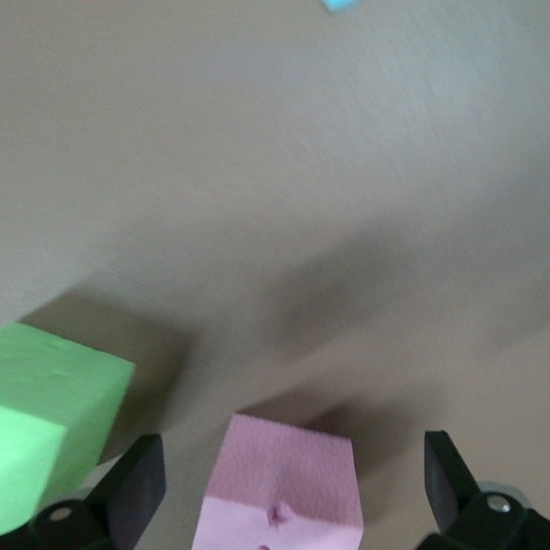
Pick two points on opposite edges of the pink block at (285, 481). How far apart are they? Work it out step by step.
Real size ≈ 6.2 cm
Endpoints: (210, 481), (356, 481)
Apparent size = 356 − 210 = 146 px
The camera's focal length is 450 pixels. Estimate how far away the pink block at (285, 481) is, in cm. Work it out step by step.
Depth = focal length × real size ÷ apparent size = 450 × 6.2 ÷ 146 = 19.1 cm
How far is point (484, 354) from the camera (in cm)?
21.0
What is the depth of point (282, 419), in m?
0.21
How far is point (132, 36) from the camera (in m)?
0.18
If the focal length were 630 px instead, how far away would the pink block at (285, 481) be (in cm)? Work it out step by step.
Depth = focal length × real size ÷ apparent size = 630 × 6.2 ÷ 146 = 26.8 cm
